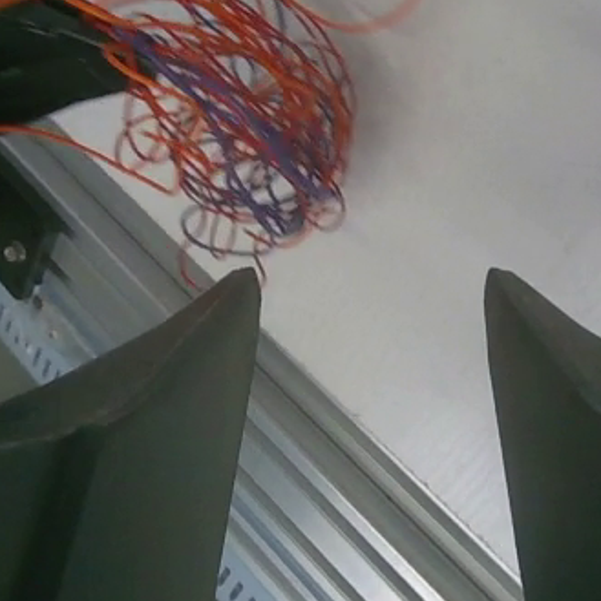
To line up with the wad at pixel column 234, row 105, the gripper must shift left.
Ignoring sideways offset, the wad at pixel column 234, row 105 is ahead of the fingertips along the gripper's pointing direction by 9.3 centimetres.
